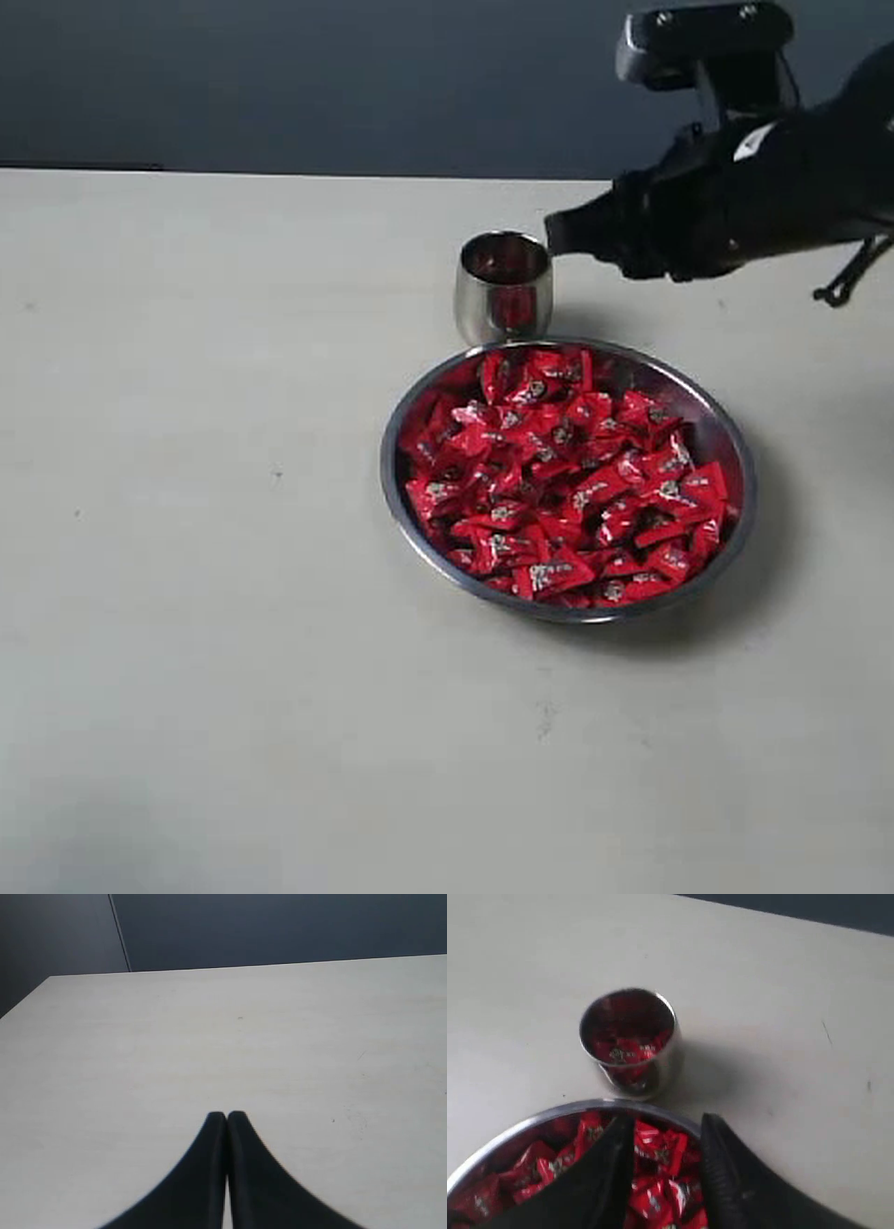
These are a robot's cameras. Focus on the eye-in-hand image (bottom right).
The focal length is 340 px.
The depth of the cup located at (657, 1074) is 24.0 cm.
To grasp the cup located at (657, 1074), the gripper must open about 6.3 cm.
